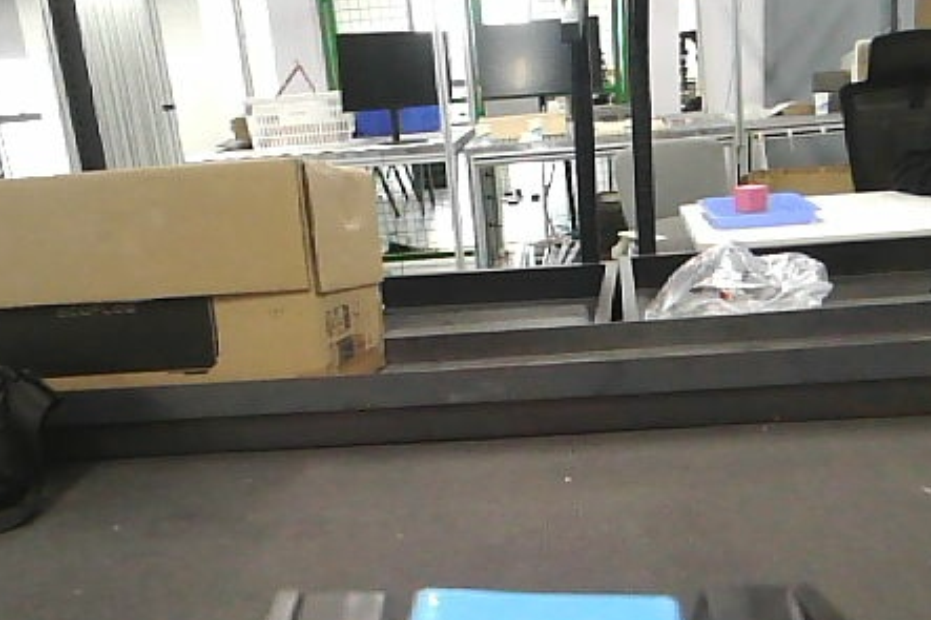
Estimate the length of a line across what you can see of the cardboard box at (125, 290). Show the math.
Physical size ≈ 21.0 cm
Opposite edges: (118, 171), (131, 385)
Size in the image = √((131 − 118)² + (385 − 171)²) = 214 px
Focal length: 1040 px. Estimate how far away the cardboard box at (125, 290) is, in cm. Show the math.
Depth = focal length × physical size / size in the image = 1040 × 21.0 / 214 = 102.1 cm
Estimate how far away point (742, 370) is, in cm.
97.4
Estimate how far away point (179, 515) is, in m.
0.912
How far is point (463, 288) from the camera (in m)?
1.905
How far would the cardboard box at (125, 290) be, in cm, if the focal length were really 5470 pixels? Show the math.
Depth = focal length × physical size / size in the image = 5470 × 21.0 / 214 = 536.8 cm
